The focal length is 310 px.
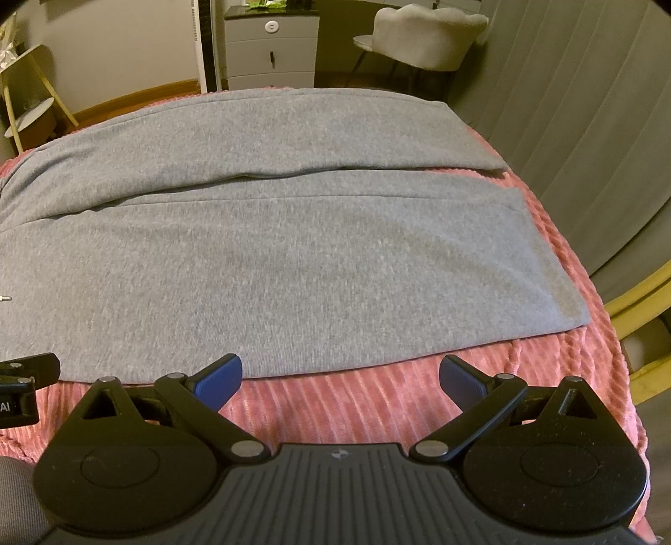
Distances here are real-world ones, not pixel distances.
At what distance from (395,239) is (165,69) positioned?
1769 millimetres

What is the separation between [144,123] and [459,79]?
1.48m

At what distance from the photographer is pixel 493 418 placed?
0.07 metres

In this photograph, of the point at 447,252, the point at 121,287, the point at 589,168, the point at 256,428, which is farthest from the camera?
the point at 589,168

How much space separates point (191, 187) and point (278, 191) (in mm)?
121

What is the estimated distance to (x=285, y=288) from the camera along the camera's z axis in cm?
32.1

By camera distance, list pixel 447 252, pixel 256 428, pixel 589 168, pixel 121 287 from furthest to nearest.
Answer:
pixel 589 168, pixel 447 252, pixel 121 287, pixel 256 428

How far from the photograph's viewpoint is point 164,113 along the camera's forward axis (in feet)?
1.43

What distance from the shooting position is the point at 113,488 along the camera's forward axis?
0.122 ft

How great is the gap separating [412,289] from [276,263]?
149 millimetres

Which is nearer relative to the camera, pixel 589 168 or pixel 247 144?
pixel 247 144

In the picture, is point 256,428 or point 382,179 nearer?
point 256,428

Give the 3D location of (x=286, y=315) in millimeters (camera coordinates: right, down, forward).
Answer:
(-53, 28, 308)

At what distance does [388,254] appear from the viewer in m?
0.35

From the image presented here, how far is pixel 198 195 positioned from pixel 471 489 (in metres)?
0.42

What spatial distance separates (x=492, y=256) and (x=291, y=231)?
0.822ft

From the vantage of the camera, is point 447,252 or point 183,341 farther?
point 447,252

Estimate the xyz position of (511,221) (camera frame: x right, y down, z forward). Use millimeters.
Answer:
(246, -94, 399)

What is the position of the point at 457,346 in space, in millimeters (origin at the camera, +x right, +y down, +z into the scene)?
(121, 60, 306)

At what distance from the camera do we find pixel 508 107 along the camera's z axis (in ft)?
3.38

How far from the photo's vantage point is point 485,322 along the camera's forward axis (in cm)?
32.2

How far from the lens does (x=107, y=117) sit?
49.44 inches

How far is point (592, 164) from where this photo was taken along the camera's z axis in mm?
722
